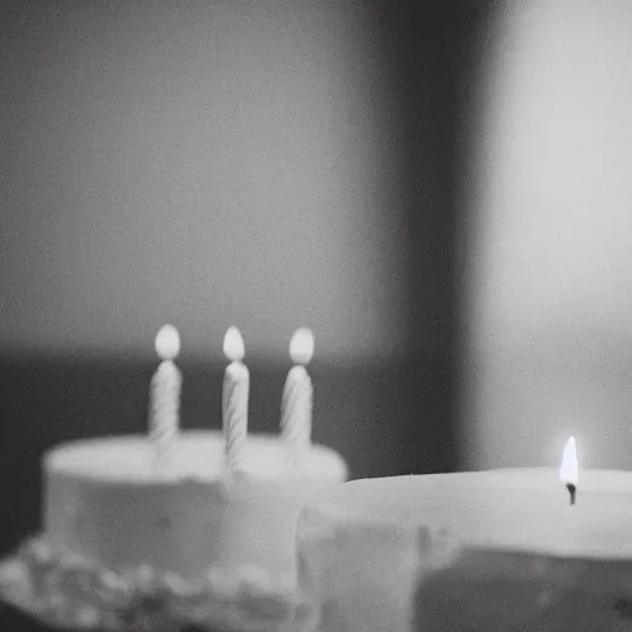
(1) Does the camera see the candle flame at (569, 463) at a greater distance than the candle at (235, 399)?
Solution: No.
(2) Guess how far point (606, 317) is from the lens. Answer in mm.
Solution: 709mm.
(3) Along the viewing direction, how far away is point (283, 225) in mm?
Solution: 751mm.
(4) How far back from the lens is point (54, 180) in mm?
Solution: 766mm.
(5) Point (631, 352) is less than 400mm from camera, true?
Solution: No.
